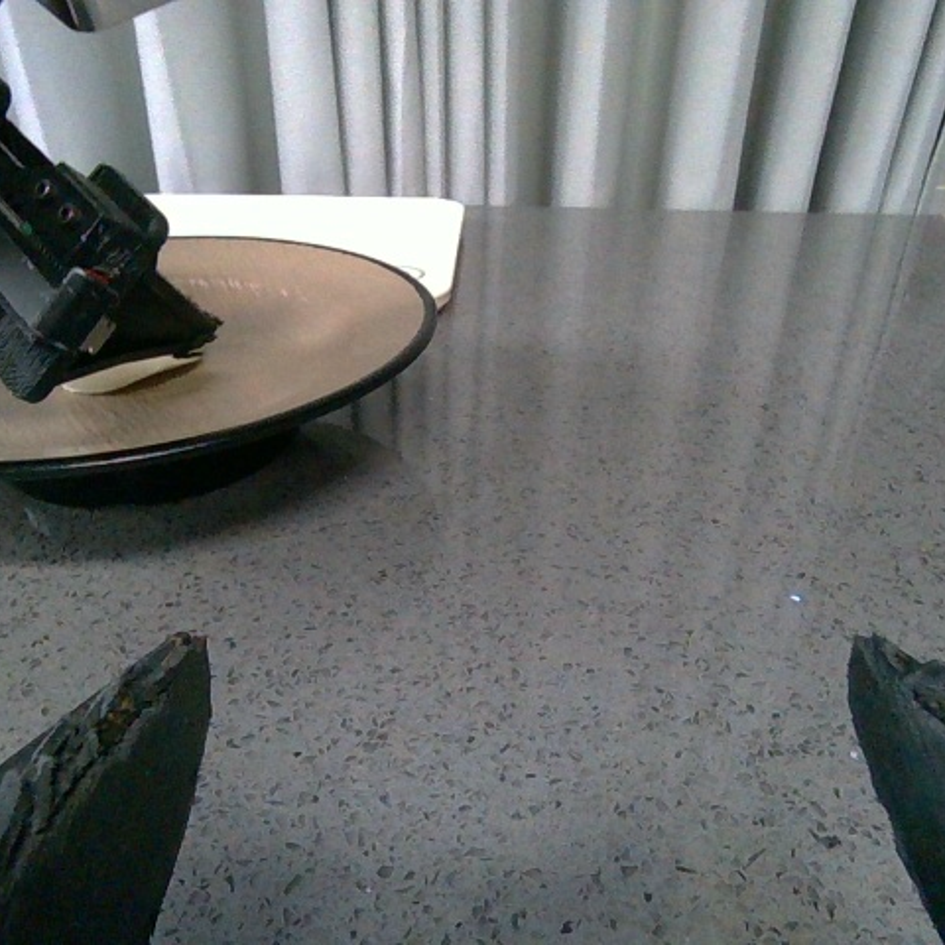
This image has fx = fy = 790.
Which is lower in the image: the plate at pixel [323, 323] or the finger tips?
In the image, the finger tips appear lower than the plate at pixel [323, 323].

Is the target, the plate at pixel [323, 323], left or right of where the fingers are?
Left, I think.

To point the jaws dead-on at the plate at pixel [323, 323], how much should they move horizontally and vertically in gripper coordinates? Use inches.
Go 2.4 inches to the left and 1.5 inches down.

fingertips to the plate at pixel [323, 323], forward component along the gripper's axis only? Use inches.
The plate at pixel [323, 323] is 9.6 inches ahead.

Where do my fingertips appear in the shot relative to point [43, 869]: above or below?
In the shot, the fingertips are above point [43, 869].

